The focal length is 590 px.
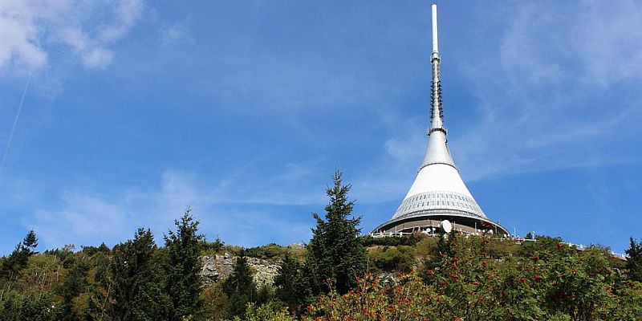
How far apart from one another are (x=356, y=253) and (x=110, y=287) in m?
11.6

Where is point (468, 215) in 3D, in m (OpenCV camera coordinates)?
(14.03, 5.24, 56.50)

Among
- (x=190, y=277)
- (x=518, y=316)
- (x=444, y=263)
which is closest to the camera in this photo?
(x=518, y=316)

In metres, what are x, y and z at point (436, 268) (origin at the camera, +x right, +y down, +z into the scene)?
(2.76, 2.59, 14.21)

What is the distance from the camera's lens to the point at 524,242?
3900cm

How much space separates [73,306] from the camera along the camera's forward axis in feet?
114

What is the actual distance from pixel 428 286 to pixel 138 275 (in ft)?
49.2

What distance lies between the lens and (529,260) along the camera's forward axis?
13.1m

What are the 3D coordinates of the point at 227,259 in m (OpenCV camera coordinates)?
(-7.55, 8.00, 47.88)

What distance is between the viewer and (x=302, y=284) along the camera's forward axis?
2112cm

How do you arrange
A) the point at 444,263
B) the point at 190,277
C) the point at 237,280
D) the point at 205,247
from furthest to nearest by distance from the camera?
the point at 205,247 > the point at 237,280 > the point at 190,277 > the point at 444,263

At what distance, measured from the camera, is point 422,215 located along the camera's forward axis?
185ft

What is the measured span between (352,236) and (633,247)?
24.7 meters

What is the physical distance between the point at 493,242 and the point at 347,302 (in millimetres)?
29713

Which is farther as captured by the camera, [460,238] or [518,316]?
[460,238]

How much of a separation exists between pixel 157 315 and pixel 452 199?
40683 millimetres

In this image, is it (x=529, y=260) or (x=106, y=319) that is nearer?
(x=529, y=260)

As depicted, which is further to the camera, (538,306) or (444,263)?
(444,263)

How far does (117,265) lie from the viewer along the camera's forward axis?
25.4 metres

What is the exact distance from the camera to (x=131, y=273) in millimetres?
25250

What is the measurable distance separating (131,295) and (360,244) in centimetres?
995

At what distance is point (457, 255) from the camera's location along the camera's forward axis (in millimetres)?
14234

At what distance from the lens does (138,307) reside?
78.8ft
